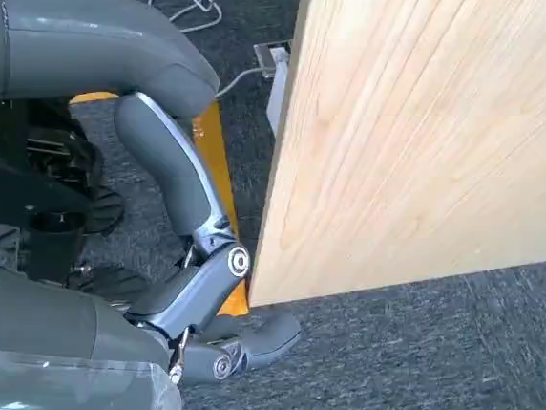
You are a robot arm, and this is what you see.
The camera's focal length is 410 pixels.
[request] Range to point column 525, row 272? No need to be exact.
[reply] About 0.83 m.
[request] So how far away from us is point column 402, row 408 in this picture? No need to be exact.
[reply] About 0.68 m.
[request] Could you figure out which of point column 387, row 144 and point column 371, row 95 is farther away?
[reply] Point column 387, row 144.
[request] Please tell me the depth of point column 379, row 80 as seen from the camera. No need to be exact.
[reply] About 0.28 m.
